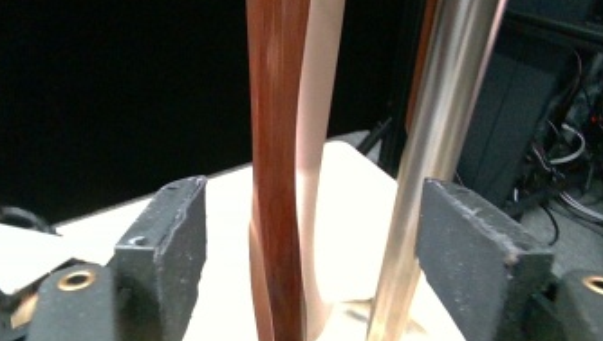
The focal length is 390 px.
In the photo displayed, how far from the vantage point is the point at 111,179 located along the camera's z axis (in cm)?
122.4

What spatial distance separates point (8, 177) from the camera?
3.464ft

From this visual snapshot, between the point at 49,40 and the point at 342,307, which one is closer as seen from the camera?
the point at 342,307

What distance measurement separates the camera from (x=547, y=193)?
5.179ft

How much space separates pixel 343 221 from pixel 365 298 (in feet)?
0.42

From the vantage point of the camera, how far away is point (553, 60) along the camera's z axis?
1142mm

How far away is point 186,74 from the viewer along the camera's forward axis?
3.849 ft

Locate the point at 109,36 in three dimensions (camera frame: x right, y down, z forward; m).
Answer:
(-0.508, -0.354, 1.004)

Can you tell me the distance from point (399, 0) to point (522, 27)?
0.49 meters

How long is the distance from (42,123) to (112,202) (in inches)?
13.77

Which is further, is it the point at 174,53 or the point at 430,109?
the point at 174,53

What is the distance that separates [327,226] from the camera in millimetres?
544

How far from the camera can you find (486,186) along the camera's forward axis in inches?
57.67

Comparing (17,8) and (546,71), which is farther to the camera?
(546,71)

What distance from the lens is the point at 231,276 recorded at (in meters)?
0.47

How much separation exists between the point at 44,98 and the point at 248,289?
35.20 inches

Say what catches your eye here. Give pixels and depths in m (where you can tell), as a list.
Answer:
- brown handle (275,183)
- steel pole (441,139): 0.138 m

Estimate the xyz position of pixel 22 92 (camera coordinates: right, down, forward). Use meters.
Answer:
(-0.723, -0.202, 0.965)
